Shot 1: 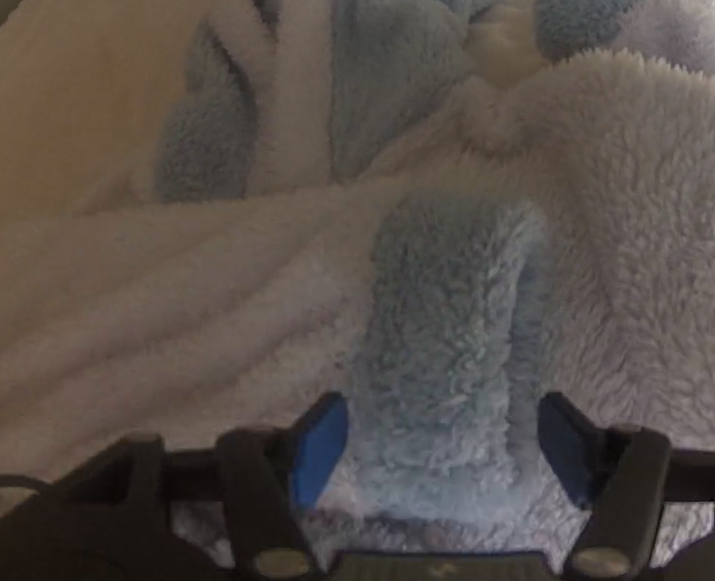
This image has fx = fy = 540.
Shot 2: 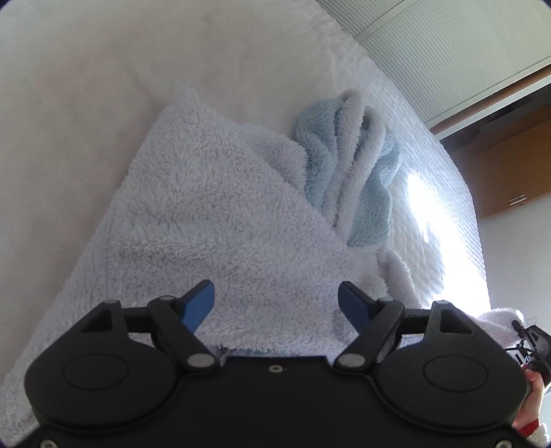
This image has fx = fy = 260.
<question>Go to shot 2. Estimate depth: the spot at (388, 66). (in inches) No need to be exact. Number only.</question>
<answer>53</answer>
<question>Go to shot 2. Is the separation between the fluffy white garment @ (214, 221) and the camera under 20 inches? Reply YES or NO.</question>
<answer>YES.</answer>
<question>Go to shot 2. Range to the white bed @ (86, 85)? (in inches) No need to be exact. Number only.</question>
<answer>7</answer>
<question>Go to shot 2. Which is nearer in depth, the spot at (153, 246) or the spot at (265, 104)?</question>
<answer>spot at (153, 246)</answer>
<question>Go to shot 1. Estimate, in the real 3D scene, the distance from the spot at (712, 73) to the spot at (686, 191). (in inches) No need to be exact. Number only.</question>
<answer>4</answer>
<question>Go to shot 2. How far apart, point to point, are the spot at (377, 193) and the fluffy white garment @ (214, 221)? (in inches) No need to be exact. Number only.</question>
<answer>12</answer>
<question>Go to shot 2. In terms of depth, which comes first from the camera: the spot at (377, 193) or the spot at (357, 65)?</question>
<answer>spot at (377, 193)</answer>
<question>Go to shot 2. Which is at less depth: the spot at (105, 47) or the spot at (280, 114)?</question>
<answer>spot at (105, 47)</answer>
